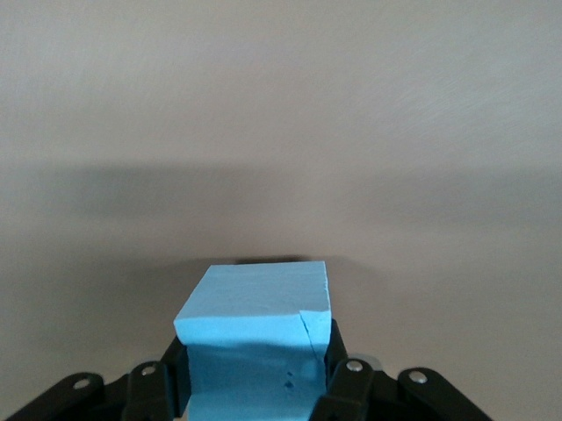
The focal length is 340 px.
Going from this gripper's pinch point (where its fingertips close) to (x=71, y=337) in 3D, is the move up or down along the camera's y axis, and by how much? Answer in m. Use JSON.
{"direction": "down", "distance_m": 0.022}

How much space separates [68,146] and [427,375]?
0.21m

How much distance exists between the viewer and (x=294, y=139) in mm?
186

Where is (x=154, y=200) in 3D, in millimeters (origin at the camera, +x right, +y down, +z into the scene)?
(-75, -7, 198)

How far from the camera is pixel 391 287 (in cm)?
20.1

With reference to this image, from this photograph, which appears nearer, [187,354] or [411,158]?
[187,354]

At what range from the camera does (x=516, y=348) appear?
0.20 metres

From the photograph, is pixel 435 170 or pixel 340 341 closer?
pixel 340 341

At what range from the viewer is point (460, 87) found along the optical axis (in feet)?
0.58

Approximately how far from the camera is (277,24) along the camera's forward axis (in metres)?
0.17

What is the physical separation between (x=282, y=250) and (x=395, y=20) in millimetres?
136

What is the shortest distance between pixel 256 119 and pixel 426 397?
147 millimetres

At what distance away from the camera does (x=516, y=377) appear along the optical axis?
20.8 cm

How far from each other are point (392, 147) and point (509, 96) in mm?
65

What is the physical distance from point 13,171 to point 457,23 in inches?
10.14

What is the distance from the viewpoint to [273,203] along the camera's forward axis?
19.5 cm

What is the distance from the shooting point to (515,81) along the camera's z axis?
174 millimetres

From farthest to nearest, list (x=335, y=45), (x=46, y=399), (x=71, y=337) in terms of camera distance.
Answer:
(x=71, y=337) > (x=335, y=45) > (x=46, y=399)

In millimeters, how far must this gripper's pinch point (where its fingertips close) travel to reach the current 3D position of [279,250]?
52

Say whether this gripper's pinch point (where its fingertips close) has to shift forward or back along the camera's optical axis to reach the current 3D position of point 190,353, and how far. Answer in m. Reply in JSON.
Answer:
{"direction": "back", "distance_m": 0.029}

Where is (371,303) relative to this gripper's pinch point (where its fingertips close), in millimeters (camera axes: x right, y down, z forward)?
(64, -4, 40)

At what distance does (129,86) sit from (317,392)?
7.05 inches

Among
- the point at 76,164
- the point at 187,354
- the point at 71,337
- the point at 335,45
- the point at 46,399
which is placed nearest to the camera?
the point at 46,399

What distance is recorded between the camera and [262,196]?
0.19 m

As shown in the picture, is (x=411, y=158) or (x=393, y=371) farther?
(x=393, y=371)

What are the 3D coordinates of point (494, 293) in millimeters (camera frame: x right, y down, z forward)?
(124, 48, 198)

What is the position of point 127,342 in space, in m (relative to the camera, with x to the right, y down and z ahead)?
(-0.100, 0.084, 0.217)
